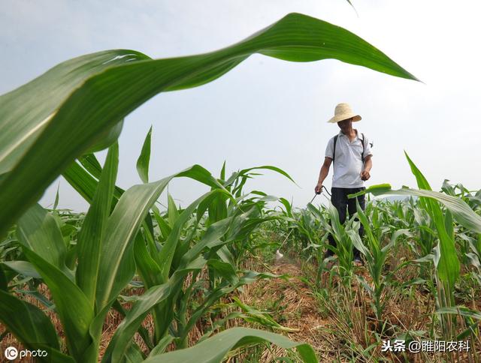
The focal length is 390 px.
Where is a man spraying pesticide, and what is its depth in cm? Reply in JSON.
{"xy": [346, 168], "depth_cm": 416.4}
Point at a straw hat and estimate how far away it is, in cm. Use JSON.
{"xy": [343, 113], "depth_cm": 417.8}
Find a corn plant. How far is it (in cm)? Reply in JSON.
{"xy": [376, 258], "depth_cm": 254.6}
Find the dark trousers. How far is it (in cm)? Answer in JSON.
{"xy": [341, 210], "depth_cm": 418.8}
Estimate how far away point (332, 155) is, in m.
4.332
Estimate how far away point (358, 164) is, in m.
4.171
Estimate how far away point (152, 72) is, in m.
1.165
